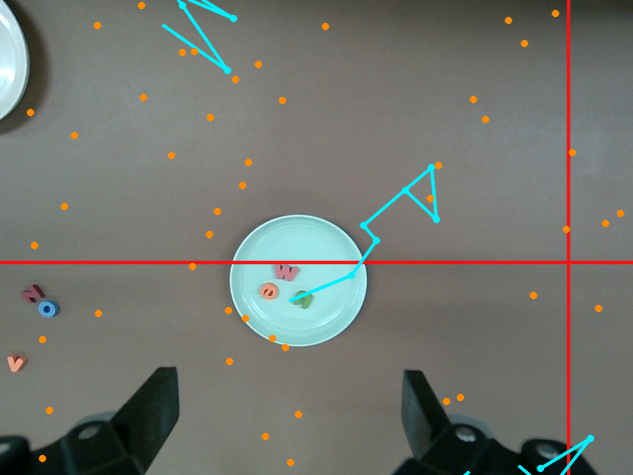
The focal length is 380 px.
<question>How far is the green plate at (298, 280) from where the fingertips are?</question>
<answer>414 millimeters.</answer>
